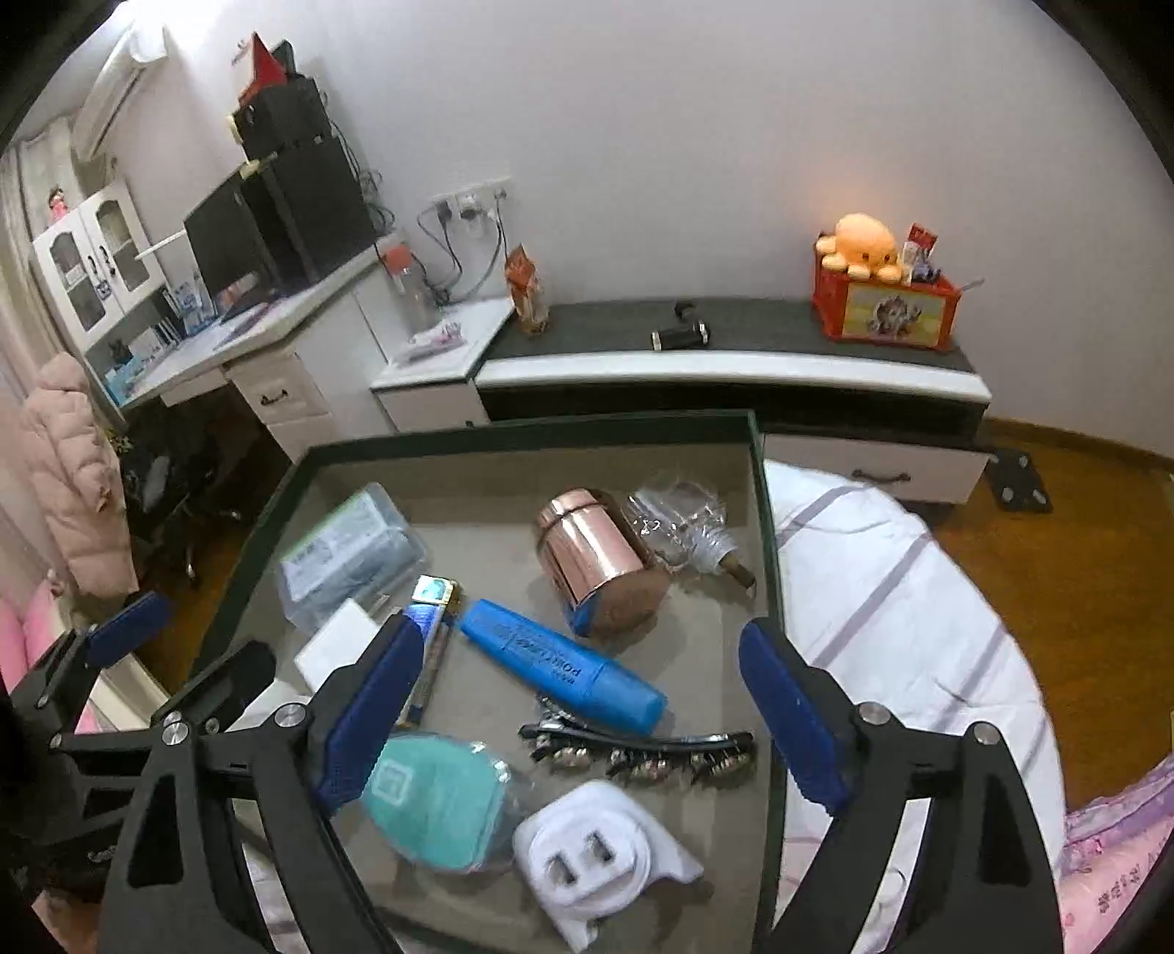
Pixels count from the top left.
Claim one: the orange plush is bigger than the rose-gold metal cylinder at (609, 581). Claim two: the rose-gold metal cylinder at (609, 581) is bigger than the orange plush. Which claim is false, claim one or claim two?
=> claim two
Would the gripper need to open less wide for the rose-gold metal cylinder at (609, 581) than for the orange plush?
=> yes
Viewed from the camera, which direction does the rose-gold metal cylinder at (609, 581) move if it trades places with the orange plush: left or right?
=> right
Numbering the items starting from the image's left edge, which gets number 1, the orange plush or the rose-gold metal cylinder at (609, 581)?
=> the rose-gold metal cylinder
